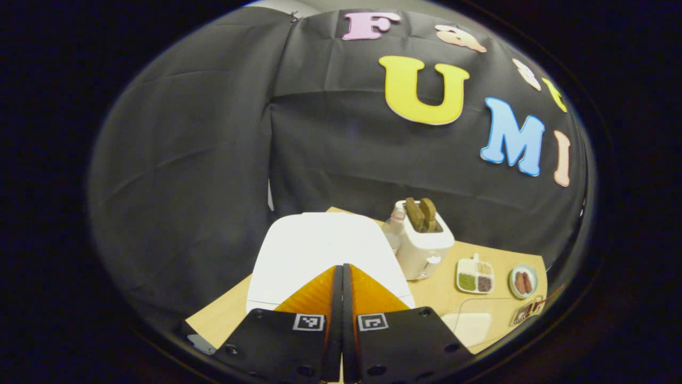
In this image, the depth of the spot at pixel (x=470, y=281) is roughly 36.1 centimeters.
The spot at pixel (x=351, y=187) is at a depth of 76.3 centimeters.
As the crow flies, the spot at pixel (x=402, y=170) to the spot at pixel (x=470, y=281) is 55.5 centimeters.
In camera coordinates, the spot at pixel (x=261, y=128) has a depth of 72.9 centimeters.
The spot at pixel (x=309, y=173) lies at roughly 80.5 centimeters from the camera.
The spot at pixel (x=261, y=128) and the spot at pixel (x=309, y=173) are 36.2 centimeters apart.
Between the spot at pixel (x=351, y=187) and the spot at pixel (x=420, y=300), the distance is 58.0 centimeters.
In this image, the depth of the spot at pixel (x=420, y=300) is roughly 34.4 centimeters.
